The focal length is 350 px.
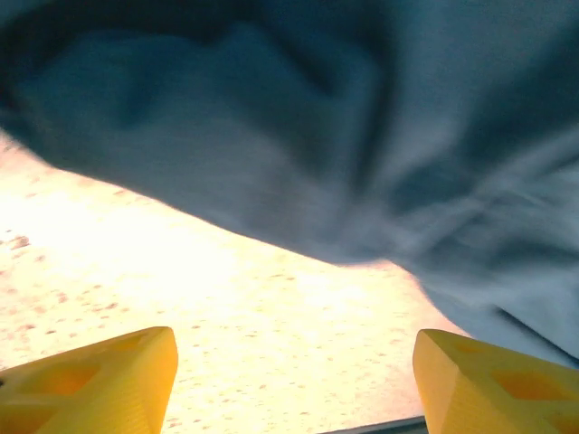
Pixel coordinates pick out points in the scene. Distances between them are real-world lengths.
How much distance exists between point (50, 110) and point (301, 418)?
291 millimetres

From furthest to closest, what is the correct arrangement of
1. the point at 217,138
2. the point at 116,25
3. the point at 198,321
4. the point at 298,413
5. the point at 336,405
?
1. the point at 336,405
2. the point at 298,413
3. the point at 198,321
4. the point at 217,138
5. the point at 116,25

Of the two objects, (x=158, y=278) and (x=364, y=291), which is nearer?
(x=158, y=278)

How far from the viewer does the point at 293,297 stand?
0.219 m

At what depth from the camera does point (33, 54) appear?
104 mm

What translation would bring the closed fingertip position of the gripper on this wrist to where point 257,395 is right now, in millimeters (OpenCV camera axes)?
(-24, 94, 157)

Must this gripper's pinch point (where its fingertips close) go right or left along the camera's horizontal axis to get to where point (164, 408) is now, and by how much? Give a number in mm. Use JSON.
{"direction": "left", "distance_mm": 33}

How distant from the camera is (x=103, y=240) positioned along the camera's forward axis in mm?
144

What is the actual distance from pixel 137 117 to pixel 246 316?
129mm

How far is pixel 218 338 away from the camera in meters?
0.203

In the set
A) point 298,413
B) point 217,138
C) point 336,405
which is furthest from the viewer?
point 336,405

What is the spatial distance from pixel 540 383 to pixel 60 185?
0.495 ft

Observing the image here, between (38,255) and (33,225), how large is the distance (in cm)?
1.3

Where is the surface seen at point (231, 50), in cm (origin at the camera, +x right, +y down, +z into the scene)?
(-2.1, -5.9, 12.4)

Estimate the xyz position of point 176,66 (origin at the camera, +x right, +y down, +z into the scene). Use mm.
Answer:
(-38, -51, 119)

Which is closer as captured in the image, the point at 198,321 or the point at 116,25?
the point at 116,25

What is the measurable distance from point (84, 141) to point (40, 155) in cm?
1.7

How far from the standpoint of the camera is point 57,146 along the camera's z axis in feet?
0.381

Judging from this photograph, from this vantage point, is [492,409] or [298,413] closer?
[492,409]

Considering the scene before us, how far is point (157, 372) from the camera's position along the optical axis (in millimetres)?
83

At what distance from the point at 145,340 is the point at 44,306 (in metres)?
0.094

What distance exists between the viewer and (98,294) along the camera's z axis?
6.05 inches

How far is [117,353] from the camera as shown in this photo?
0.074 meters

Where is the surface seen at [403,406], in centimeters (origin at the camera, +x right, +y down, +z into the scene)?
(13.3, 22.1, 40.6)

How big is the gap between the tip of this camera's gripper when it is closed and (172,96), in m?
0.092

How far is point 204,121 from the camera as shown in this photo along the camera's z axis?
0.131m

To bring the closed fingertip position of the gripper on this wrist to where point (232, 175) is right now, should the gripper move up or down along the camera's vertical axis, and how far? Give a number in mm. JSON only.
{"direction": "up", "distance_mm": 51}
